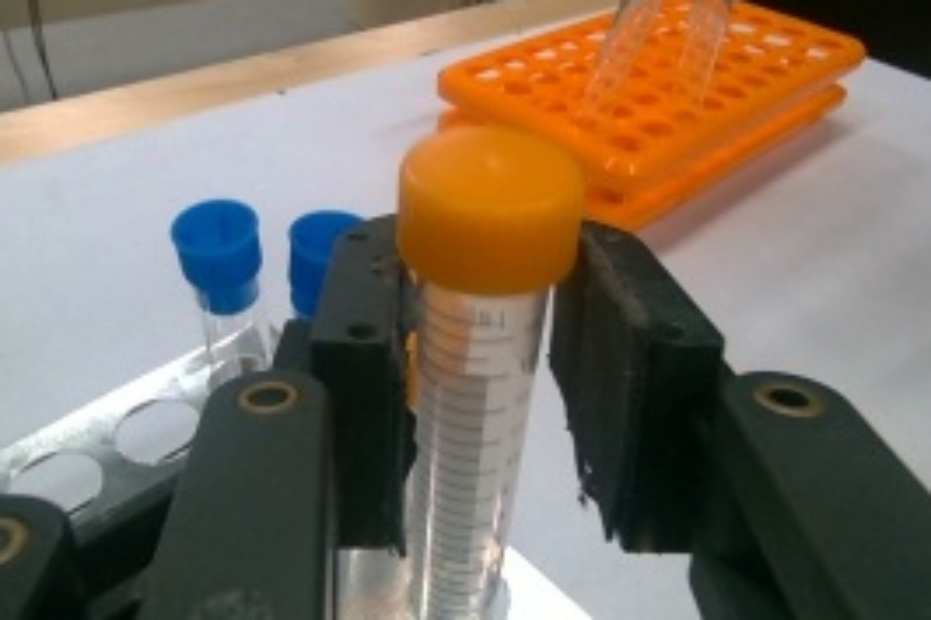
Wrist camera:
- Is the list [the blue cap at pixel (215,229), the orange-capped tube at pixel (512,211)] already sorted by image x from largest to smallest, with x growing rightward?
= no
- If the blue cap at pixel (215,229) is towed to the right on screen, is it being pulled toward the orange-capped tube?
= yes
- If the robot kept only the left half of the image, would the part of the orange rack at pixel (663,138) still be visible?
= no
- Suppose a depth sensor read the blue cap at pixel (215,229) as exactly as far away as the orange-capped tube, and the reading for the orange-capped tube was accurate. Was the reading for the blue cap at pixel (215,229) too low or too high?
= too low
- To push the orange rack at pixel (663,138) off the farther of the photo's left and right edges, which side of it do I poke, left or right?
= right
